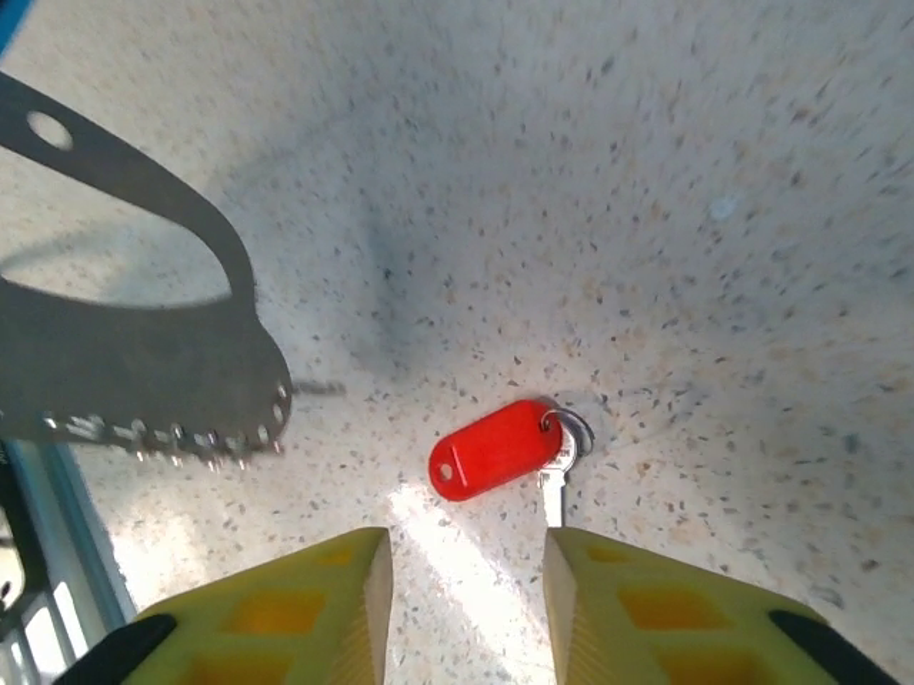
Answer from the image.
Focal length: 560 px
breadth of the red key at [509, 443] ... 21 millimeters.
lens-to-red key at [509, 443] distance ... 176 millimeters.
